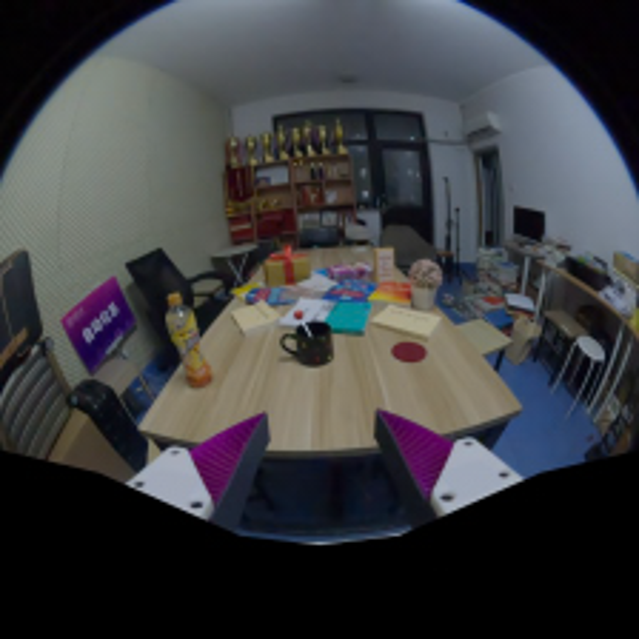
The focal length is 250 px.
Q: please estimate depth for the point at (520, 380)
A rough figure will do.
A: 134 centimetres.
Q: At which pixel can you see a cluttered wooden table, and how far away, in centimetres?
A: (315, 386), 52 centimetres
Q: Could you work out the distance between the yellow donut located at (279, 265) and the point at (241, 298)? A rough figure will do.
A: I can't spot any yellow donut.
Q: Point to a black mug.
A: (309, 343)
